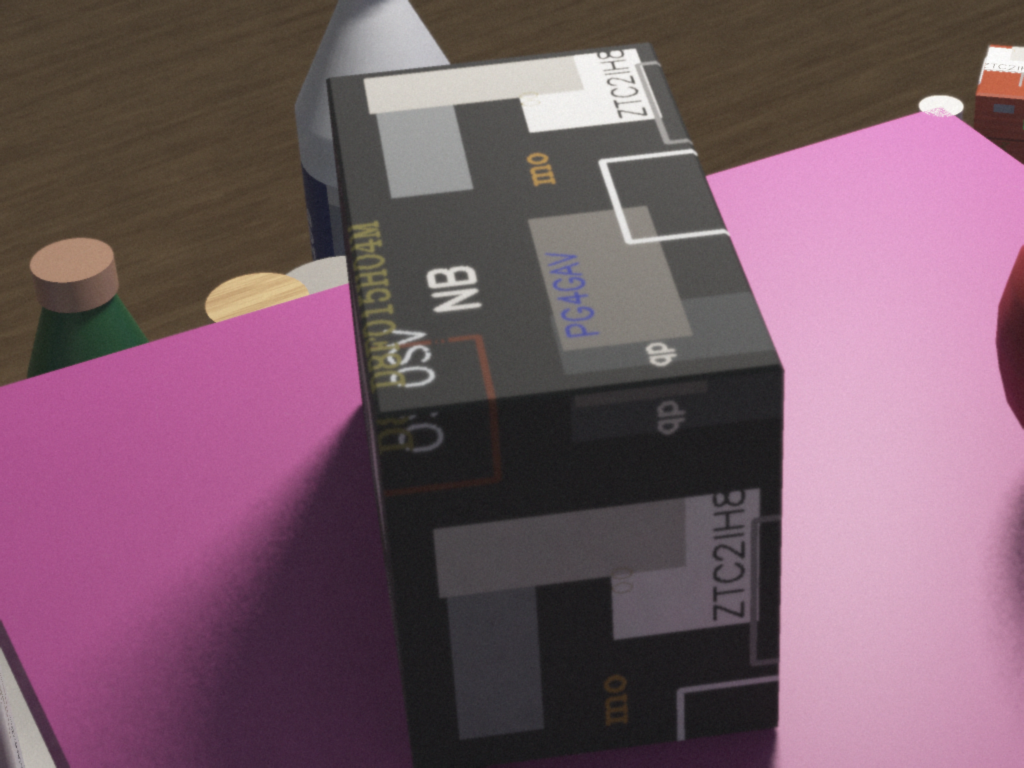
Query: Need depth of the spot at pixel 917,66 from the camera. [meters]
Result: 2.750 meters
Query: Between the box seen at 560,409 and the spot at pixel 323,210, what's closest to the camera?
Result: The box seen at 560,409
Query: Say the depth of the spot at pixel 146,482. [meters]
Result: 0.472 meters
Query: Is the spot at pixel 319,10 out past 6.6 meters from the camera? (yes/no)
Result: No
Query: is the spot at pixel 979,636 nearer to camera compared to the spot at pixel 306,185
(yes/no)
Result: Yes
Query: How far into the scene is the spot at pixel 572,433, counting from the camera? [meters]
Result: 0.361 meters
